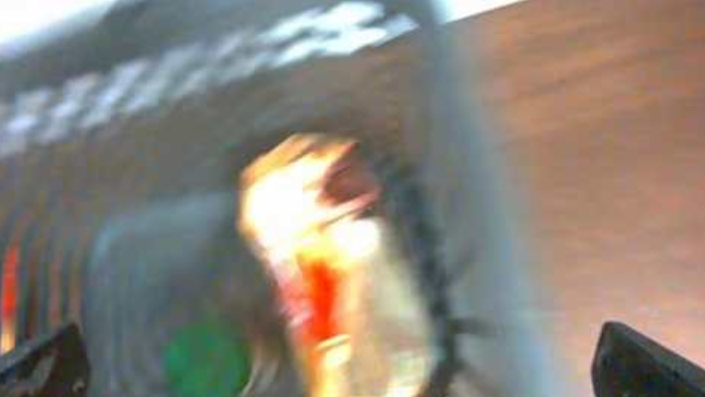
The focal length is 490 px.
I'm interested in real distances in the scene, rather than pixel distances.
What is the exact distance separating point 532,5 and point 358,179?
0.985 feet

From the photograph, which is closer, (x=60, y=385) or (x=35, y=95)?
(x=60, y=385)

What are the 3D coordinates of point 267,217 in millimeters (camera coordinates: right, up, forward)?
(-62, -14, 353)

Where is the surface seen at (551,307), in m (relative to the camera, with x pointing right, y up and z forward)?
(0.176, -0.096, 0.437)

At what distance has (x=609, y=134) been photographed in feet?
1.503

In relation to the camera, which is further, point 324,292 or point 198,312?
point 198,312

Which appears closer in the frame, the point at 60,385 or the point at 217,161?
the point at 60,385

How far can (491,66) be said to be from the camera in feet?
1.636

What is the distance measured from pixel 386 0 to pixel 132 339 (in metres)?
0.419

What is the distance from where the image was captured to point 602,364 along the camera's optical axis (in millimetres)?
87

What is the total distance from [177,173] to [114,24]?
0.617ft

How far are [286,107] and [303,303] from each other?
5.81 inches

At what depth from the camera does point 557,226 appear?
0.450 m

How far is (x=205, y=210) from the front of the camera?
0.503 m

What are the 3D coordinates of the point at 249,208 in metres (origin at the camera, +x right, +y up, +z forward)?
(-0.076, -0.007, 0.359)

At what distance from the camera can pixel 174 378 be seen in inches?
18.58

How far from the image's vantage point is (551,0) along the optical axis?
50.0 cm

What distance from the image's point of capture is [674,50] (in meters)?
0.461

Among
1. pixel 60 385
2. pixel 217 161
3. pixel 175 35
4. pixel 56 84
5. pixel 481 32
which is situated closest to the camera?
pixel 60 385

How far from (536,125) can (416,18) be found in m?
0.291

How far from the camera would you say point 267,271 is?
18.78 inches

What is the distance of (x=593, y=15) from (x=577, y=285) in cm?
27.2

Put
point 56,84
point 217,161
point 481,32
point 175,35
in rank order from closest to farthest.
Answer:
point 175,35
point 56,84
point 217,161
point 481,32
